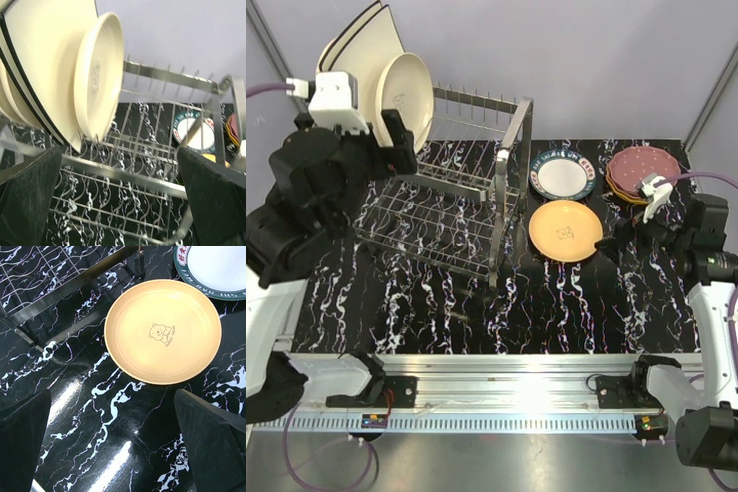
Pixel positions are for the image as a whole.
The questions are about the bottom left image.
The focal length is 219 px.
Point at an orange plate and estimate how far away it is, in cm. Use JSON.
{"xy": [163, 330], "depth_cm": 39.9}
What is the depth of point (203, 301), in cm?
38.3
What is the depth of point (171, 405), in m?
0.367
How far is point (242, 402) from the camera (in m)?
0.353
